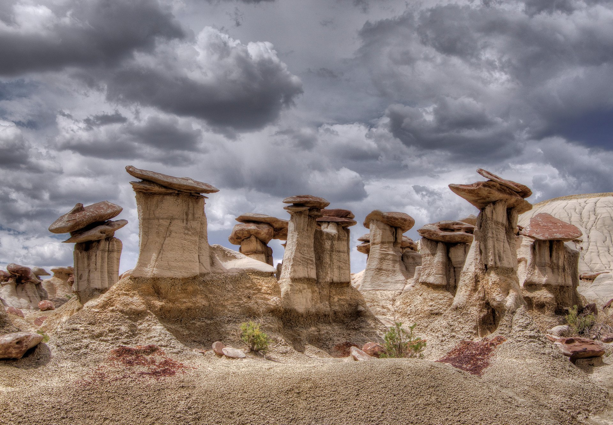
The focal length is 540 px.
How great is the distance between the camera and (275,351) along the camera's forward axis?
11789 millimetres

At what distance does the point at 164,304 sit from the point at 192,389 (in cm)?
332

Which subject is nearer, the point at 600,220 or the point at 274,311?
the point at 274,311

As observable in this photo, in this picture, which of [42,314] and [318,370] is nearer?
[318,370]

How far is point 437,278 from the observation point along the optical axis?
16359 millimetres

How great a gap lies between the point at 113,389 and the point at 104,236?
8.02m

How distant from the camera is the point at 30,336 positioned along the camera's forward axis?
29.5 feet

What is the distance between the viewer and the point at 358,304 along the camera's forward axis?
51.3ft

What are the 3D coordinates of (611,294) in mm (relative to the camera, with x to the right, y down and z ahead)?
(10935, 2933, 19328)

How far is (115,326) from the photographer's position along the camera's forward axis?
412 inches

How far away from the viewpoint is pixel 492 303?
13.2m

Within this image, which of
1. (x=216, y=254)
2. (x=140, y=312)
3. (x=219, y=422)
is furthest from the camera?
(x=216, y=254)

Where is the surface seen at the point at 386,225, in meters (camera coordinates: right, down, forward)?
(2.92, 0.49, 19.67)

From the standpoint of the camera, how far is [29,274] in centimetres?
2477

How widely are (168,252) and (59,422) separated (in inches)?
190

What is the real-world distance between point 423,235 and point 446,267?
4.03 ft

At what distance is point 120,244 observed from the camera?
16.9 meters

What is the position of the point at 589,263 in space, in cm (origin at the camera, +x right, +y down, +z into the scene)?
(2103, 377, 4003)

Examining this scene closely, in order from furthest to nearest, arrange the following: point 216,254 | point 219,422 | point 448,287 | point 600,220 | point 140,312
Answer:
point 600,220 > point 448,287 > point 216,254 > point 140,312 > point 219,422

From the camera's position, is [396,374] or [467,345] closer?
[396,374]

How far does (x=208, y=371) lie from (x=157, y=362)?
101cm

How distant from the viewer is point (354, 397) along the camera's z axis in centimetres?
835

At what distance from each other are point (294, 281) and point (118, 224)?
562cm
